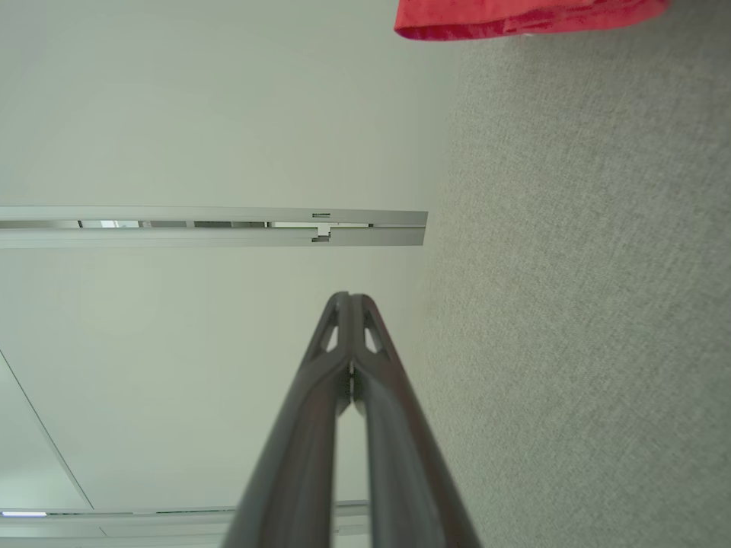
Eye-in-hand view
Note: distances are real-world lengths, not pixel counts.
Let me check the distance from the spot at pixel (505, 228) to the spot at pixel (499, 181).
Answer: ~3.3 centimeters
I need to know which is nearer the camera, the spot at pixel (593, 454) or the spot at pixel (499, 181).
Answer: the spot at pixel (593, 454)
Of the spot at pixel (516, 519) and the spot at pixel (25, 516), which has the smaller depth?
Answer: the spot at pixel (516, 519)
